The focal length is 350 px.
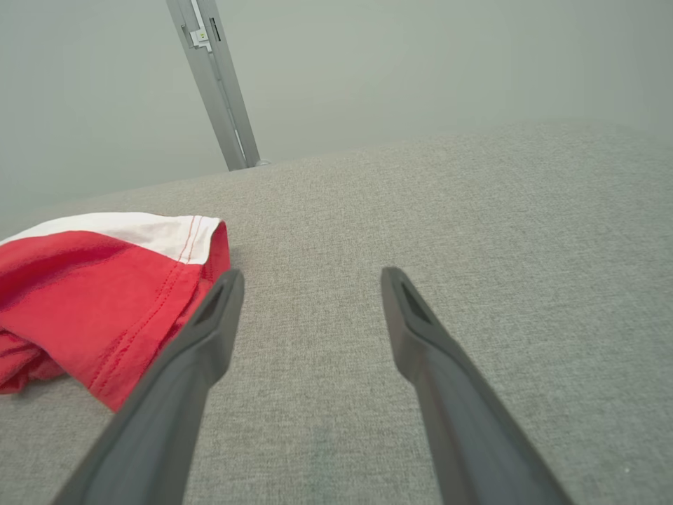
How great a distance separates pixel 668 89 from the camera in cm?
66.2

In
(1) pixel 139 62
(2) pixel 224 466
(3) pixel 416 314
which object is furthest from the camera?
(1) pixel 139 62

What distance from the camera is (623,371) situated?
164mm

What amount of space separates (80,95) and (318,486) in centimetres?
74.7

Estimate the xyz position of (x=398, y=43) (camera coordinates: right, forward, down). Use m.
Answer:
(0.104, 0.586, -0.352)

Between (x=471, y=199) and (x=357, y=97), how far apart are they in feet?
1.462

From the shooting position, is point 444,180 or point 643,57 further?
point 643,57

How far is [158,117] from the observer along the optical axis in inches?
24.55

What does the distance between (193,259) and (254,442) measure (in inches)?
4.21

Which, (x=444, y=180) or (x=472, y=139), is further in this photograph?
(x=472, y=139)

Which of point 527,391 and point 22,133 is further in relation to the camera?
point 22,133

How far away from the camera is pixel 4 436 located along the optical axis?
0.162 m

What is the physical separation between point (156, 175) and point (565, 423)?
0.762 meters

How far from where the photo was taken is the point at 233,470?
0.478 feet

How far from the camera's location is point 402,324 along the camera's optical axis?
0.289ft

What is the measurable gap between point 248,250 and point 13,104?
692mm

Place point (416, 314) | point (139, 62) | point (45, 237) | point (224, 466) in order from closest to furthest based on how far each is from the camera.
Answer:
1. point (416, 314)
2. point (224, 466)
3. point (45, 237)
4. point (139, 62)

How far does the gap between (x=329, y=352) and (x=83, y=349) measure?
0.397 feet

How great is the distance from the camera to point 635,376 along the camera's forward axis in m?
0.161

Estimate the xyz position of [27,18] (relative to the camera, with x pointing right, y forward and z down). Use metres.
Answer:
(-0.505, 0.491, -0.386)

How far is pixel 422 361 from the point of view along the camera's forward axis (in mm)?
81

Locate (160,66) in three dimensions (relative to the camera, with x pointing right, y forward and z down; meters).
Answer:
(-0.309, 0.570, -0.328)

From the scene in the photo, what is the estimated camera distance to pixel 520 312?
0.627 ft
